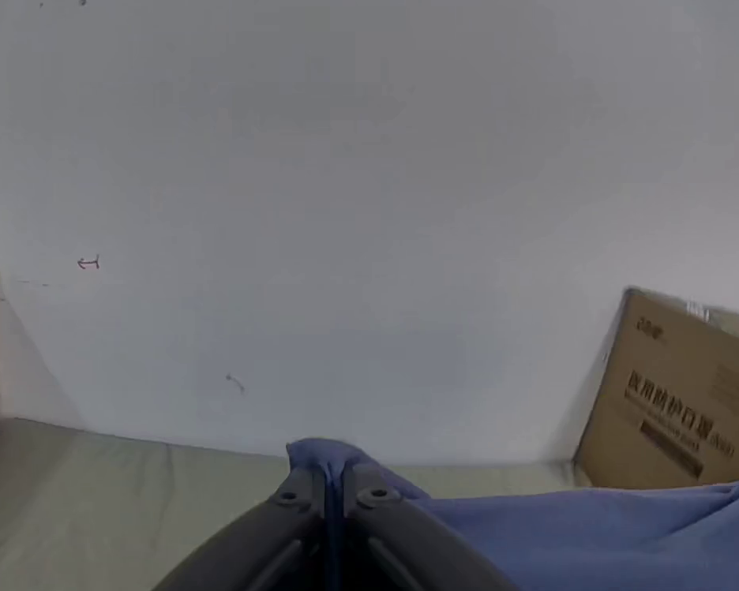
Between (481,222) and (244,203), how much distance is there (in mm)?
490

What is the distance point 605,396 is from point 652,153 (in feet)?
2.101

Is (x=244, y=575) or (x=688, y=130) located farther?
(x=688, y=130)

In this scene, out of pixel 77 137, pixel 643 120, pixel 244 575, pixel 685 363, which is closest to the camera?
pixel 244 575

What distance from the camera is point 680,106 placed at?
37.71 inches

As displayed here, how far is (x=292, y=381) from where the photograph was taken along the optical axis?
0.938m

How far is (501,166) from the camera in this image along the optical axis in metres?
0.911

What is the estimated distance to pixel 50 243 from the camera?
765mm

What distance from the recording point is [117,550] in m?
0.574

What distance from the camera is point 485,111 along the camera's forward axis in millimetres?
874

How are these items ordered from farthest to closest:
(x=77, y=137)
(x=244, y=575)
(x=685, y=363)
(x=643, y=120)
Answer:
(x=643, y=120) > (x=685, y=363) > (x=77, y=137) > (x=244, y=575)

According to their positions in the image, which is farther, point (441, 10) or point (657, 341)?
point (657, 341)

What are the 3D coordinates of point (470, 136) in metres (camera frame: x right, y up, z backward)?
(0.214, 0.327, -0.882)

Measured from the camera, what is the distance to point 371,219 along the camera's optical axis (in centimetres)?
88.6

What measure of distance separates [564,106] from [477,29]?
0.263 m

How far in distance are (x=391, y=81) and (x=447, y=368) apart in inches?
24.65

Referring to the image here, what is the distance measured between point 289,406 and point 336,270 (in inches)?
12.52

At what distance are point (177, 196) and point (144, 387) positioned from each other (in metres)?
0.419

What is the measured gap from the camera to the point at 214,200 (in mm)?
817

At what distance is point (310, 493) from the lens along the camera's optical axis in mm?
93

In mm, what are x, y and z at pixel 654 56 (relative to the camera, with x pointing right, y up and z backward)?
(751, 607, -910)

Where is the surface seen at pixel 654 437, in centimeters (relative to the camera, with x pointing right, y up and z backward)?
(66.8, -32.9, -88.4)

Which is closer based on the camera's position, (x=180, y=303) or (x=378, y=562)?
(x=378, y=562)
